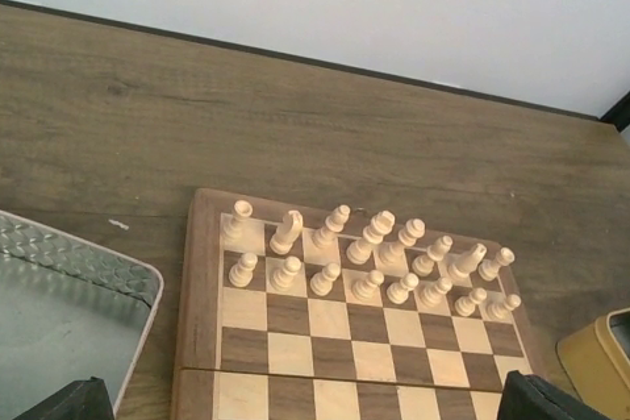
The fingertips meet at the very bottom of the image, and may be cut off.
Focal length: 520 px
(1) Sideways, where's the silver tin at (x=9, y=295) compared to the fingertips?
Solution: Left 18.2 cm
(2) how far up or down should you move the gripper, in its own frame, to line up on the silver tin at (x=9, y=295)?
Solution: Down 10.3 cm
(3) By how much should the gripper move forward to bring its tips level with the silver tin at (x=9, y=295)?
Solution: 19.4 cm
